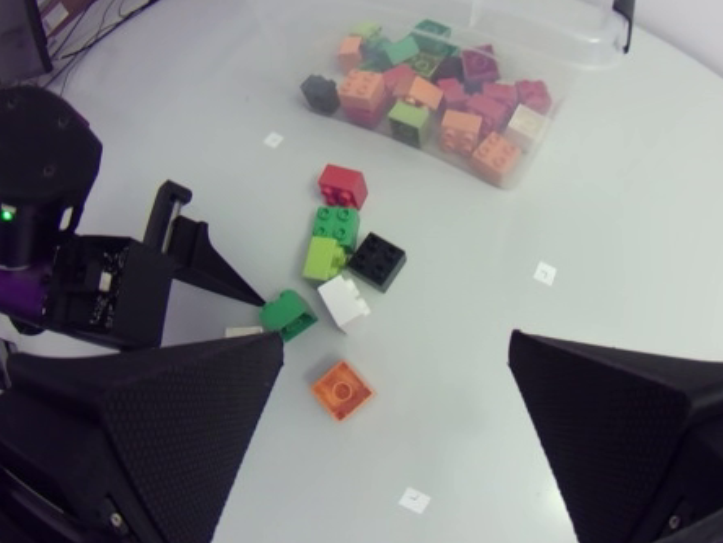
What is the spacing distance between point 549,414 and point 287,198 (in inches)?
11.38

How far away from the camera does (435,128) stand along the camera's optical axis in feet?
0.868

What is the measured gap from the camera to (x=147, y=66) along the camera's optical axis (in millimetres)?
471

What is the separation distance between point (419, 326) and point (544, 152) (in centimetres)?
19.6

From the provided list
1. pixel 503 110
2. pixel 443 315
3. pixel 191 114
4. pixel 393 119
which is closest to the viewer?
pixel 503 110

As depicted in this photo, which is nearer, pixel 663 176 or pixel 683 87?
pixel 663 176

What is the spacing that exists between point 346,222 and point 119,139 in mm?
380

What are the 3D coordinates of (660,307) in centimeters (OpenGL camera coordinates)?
(24.4, -3.5, -23.2)

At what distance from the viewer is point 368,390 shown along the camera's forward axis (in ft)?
0.783

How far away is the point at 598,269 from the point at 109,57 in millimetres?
877

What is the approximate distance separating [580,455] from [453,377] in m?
0.194

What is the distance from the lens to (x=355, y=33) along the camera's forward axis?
207 millimetres

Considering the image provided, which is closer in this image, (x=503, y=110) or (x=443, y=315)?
(x=503, y=110)

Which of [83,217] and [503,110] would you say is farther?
[83,217]

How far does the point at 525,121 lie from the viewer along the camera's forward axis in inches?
7.81

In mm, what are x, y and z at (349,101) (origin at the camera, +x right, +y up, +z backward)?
(-13, 147, -300)

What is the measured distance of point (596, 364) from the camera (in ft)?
0.190

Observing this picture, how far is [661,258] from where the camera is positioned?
244 mm

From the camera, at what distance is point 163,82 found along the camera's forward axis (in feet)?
1.435

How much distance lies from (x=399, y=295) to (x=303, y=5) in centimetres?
22.2

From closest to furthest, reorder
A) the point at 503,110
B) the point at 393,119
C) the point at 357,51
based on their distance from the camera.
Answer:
the point at 503,110
the point at 357,51
the point at 393,119

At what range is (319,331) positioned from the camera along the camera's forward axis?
27.8 cm

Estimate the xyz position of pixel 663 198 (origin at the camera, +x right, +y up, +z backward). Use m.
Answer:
(0.284, 0.065, -0.260)
